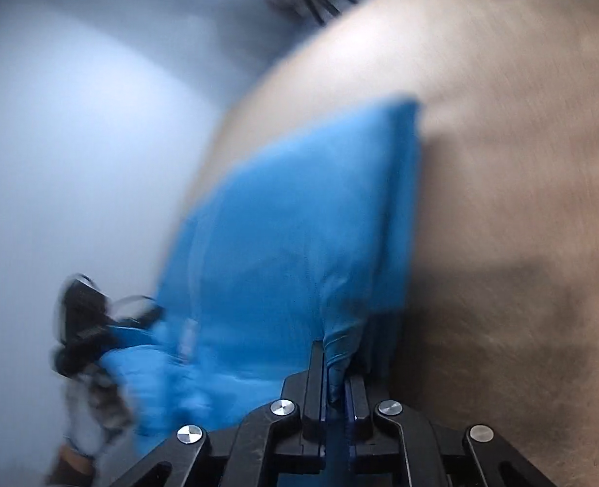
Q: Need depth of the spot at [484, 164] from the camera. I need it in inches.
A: 4.6 inches from the camera.
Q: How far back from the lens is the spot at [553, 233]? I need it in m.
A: Approximately 0.081 meters.
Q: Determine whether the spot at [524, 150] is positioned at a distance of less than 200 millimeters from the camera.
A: Yes
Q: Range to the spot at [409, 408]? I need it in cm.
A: The depth is 6.9 centimeters.
